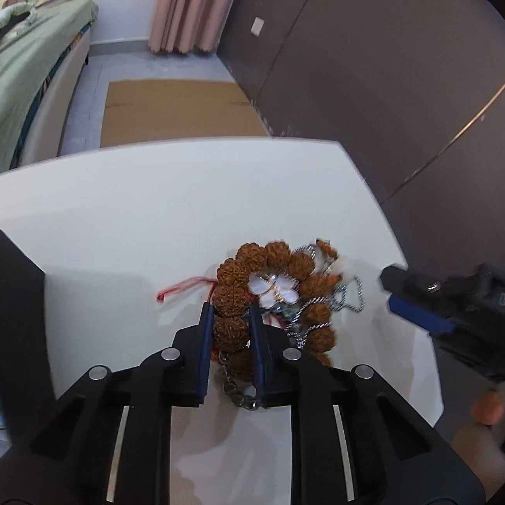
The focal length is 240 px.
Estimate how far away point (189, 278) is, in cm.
14.5
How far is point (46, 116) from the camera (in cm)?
39.2
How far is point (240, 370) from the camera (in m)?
0.12
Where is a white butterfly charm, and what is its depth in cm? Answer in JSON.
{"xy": [272, 290], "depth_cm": 14.7}
